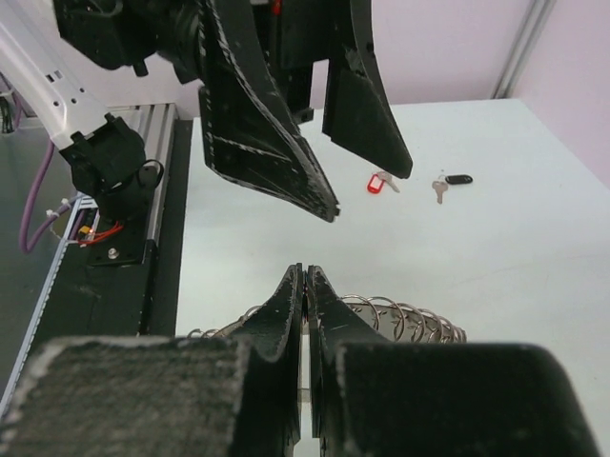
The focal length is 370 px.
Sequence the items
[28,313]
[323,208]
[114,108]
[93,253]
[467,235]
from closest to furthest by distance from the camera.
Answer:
[323,208] < [28,313] < [93,253] < [467,235] < [114,108]

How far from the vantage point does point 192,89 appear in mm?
750

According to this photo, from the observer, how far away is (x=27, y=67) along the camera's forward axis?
0.392 metres

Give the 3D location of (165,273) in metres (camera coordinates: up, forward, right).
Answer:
(-0.057, 0.499, -0.193)

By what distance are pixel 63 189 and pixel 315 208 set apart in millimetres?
568

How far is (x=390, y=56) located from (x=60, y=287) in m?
0.711

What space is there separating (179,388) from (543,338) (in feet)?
1.711

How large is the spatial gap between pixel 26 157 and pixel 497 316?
0.793 metres

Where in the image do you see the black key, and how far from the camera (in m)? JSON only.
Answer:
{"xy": [457, 179], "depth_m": 0.628}

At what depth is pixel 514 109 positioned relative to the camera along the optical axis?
0.789 metres

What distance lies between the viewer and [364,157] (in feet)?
0.817

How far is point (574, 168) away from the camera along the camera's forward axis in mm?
662

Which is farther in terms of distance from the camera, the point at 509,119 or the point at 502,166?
the point at 509,119

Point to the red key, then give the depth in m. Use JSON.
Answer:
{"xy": [378, 181], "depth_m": 0.622}

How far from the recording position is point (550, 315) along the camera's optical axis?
18.39 inches

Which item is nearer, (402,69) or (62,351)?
(62,351)

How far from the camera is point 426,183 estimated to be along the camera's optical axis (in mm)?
625

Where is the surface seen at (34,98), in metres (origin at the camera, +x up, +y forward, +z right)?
(0.146, 0.406, -0.302)

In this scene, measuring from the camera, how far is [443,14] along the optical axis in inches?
28.15
